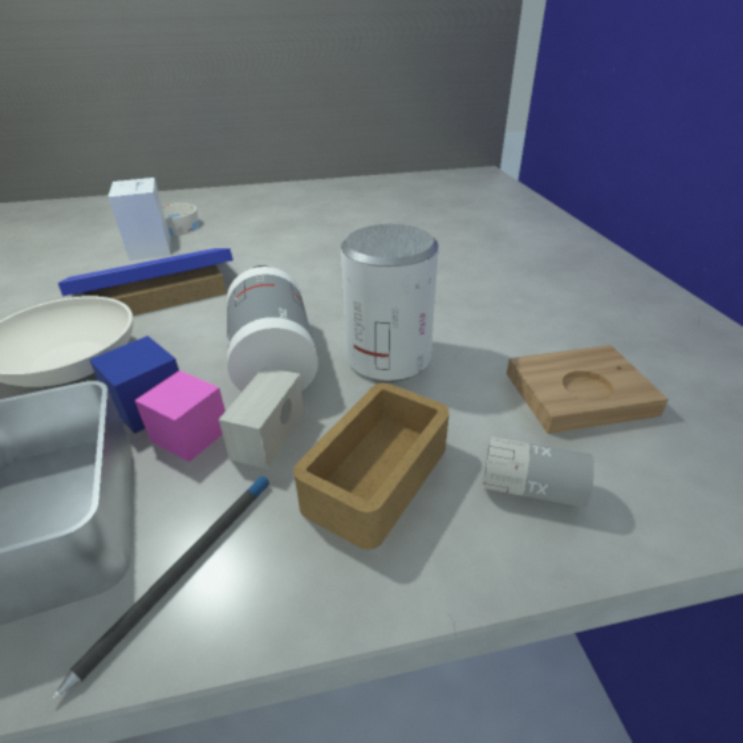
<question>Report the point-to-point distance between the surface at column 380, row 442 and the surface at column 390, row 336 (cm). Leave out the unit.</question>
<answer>8.5</answer>
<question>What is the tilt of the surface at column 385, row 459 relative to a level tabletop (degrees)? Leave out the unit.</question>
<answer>0</answer>
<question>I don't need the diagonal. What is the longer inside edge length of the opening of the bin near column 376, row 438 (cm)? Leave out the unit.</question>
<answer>8.9</answer>
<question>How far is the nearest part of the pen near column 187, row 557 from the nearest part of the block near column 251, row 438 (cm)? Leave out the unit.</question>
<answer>1.2</answer>
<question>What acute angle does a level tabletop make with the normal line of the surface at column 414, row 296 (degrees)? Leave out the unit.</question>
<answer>0</answer>
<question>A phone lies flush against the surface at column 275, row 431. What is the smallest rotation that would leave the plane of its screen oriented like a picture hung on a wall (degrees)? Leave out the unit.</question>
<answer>0</answer>
